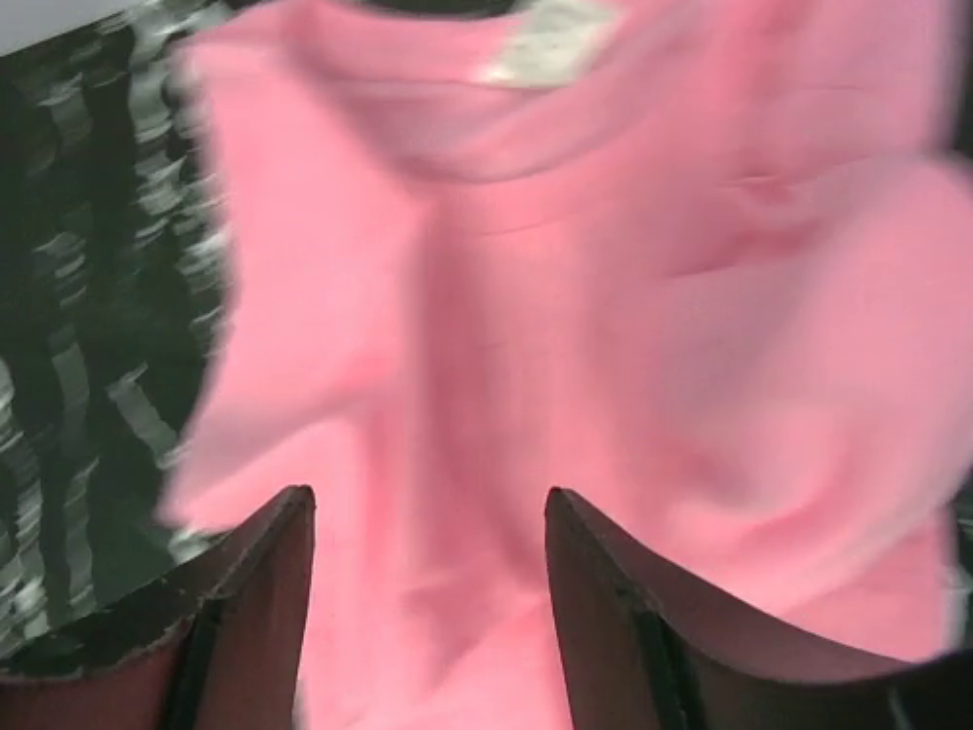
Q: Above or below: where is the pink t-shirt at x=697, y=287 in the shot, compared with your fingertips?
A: above
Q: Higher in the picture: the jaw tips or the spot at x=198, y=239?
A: the spot at x=198, y=239
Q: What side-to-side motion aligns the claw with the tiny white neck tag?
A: right by 4.7 centimeters
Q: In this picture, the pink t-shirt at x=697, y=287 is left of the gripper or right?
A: right
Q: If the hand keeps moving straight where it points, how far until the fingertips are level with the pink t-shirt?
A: 10.1 centimeters
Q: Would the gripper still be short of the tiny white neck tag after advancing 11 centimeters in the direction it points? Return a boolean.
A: true
